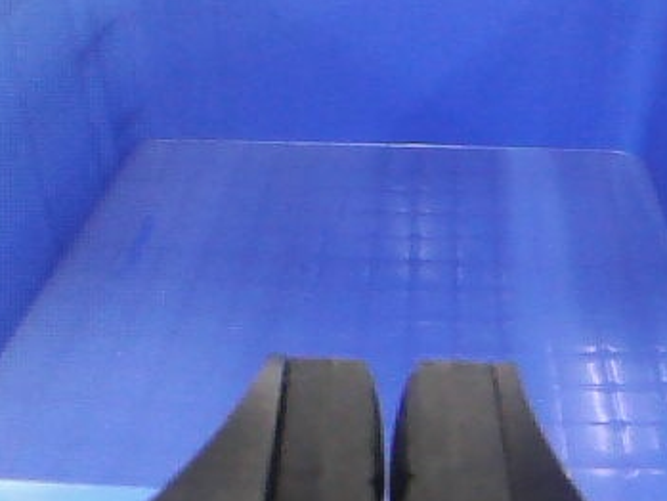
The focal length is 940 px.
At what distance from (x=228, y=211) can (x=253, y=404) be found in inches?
15.98

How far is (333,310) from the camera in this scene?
0.425m

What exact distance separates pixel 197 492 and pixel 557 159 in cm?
48.0

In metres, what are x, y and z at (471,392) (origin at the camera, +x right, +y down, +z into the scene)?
(0.015, 0.016, 0.105)

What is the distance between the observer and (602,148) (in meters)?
0.533

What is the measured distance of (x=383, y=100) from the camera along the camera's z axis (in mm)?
516

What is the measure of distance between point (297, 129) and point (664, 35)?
0.199 meters

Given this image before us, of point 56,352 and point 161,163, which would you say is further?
point 161,163

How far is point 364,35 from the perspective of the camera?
0.498 meters

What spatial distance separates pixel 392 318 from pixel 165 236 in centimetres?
13.5

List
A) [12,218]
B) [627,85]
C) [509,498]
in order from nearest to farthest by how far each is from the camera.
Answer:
[509,498], [12,218], [627,85]

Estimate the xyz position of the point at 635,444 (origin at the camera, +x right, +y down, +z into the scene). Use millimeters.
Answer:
(113, 73, 355)

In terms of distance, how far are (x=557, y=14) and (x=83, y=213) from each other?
0.260 meters

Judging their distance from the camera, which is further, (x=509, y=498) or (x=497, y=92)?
(x=497, y=92)

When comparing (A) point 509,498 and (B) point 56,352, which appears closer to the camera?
(A) point 509,498

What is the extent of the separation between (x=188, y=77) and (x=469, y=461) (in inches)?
17.77

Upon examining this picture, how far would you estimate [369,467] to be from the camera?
95 mm

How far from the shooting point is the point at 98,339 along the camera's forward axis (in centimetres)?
41.6

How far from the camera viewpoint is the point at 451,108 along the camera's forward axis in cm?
51.7

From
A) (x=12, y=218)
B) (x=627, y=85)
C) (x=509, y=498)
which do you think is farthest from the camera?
(x=627, y=85)

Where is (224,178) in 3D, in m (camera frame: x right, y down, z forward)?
(-0.062, -0.041, 0.539)

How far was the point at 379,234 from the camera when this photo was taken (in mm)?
478

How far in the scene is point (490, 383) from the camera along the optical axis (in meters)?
0.107
